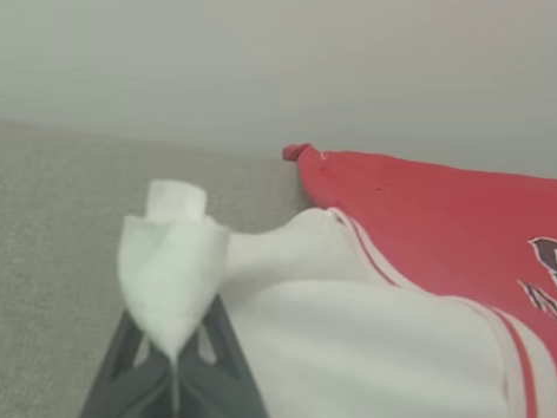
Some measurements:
Input: From the camera, how far is pixel column 555, row 175? Give it in m.
Output: 0.644
Input: From the camera, how far is pixel column 78, row 12? Give it in m.
Output: 0.527
Input: From the camera, how far is pixel column 70, row 396? Give it in m.
Output: 0.210
Input: From the camera, how far is pixel column 523, row 54? Give it in m.
Output: 0.568
